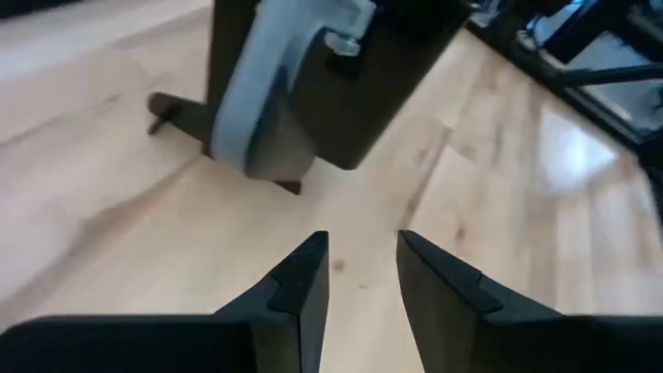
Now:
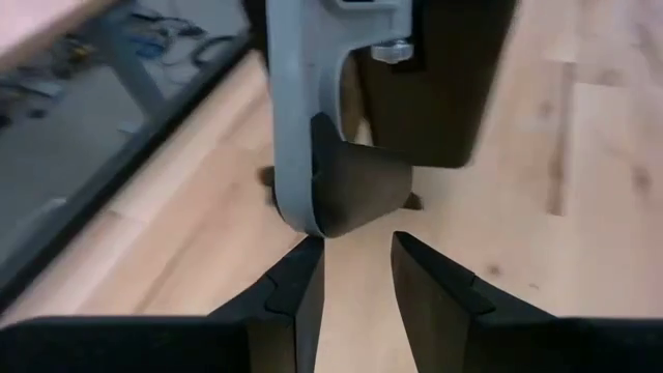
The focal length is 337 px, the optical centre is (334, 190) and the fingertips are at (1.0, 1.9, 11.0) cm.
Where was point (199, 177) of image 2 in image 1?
[74, 70]
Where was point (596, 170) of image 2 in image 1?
[436, 215]
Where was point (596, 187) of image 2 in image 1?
[432, 227]
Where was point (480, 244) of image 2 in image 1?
[339, 240]
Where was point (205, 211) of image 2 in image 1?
[67, 110]
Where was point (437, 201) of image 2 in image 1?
[316, 192]
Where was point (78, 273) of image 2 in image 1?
out of view
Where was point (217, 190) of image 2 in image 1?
[92, 94]
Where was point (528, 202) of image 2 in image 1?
[384, 221]
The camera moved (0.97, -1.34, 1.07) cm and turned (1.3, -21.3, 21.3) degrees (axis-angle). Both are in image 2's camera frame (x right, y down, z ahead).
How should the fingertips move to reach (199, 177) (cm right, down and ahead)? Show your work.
Match in image 1: (74, 70)
Lens distortion: small, but there's too little parallax to triangulate reliably
Depth by eye ≈ 31.0 cm
Right of the camera = (x - centre x) * depth / focal length = (199 - 334) * 31.0 / 337 = -12.4 cm
Down from the camera = (y - centre y) * depth / focal length = (177 - 190) * 31.0 / 337 = -1.2 cm
Offset = (right, down, depth) - fingertips = (-12.4, -1.2, 31.0) - (1.0, 1.9, 11.0) = (-13.4, -3.1, 20.0) cm
Would closing now pinch that exact spot? no
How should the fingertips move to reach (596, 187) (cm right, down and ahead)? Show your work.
Match in image 1: (432, 227)
Lens distortion: small
Without the rotation = (432, 227) rotated by (-1.3, 21.3, -21.3) degrees = (601, 170)
Shift in y = 170 - 187 = -17 px
Pixels from centre = 170 - 190 = -20 px
Depth = (focal length * move down - pixels from centre * move ahead) / shift = (337 * (-1.34) - (-20) * 1.07) / (-17) = (-451.58 - (-21.4)) / (-17) = -430.18 / (-17) = 25.3 cm
Right of the camera ≈ 19.9 cm
Down from the camera ≈ -0.2 cm
Offset = (right, down, depth) - fingertips = (19.9, -0.2, 25.3) - (1.0, 1.9, 11.0) = (18.9, -2.1, 14.3) cm
Would closing now pinch that exact spot? no
